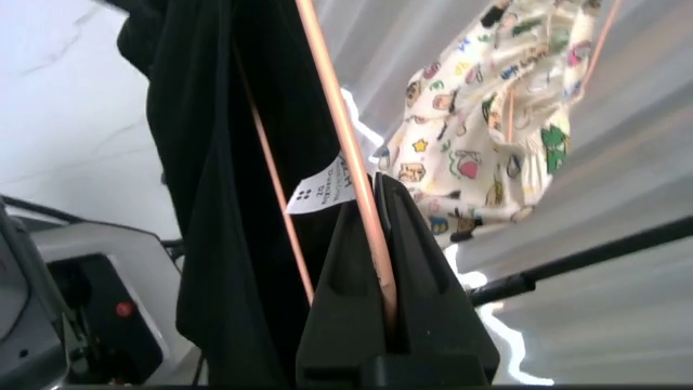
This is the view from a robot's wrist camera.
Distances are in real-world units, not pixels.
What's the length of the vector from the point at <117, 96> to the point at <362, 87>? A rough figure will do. approximately 0.87 metres
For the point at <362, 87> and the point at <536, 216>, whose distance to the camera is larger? the point at <362, 87>
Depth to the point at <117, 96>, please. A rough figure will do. approximately 1.12 metres
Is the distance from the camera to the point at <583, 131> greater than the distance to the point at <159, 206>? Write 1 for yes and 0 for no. 0
